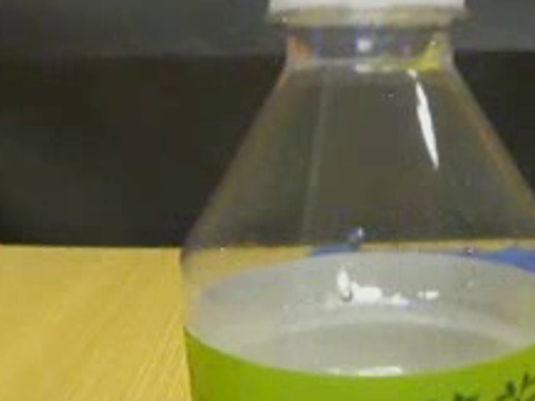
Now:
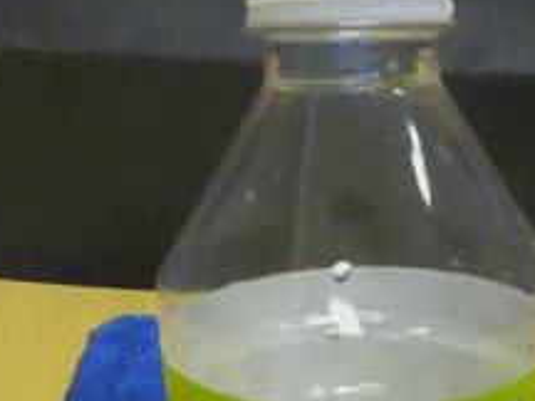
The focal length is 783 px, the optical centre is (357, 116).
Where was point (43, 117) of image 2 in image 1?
[230, 107]
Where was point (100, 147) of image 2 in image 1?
hidden
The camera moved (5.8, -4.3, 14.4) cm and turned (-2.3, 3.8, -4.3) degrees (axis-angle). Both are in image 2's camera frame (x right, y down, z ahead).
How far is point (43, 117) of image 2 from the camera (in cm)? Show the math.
Same point in image 1: (230, 107)
Lens distortion: too large to triangulate
Depth ≈ 47.0 cm
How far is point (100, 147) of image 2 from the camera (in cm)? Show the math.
Same point in image 1: hidden, so can't triangulate
Depth ≈ 47.4 cm
